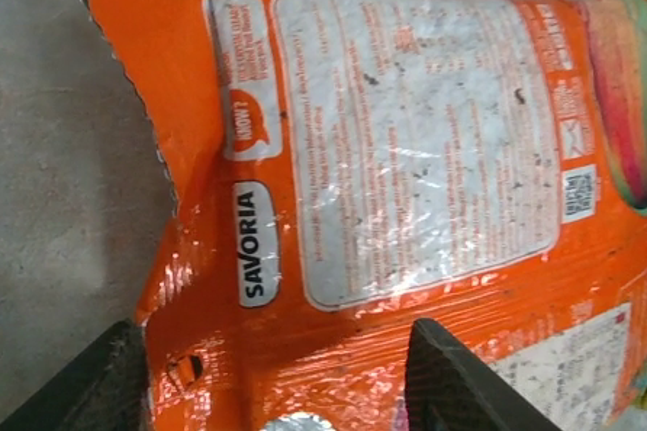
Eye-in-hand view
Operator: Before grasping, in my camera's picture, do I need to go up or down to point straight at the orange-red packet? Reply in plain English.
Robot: Move up in the image.
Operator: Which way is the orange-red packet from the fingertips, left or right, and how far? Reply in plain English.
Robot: 1.9 centimetres to the right, approximately.
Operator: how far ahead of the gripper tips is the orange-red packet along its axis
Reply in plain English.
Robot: 1.8 centimetres in the pointing direction.
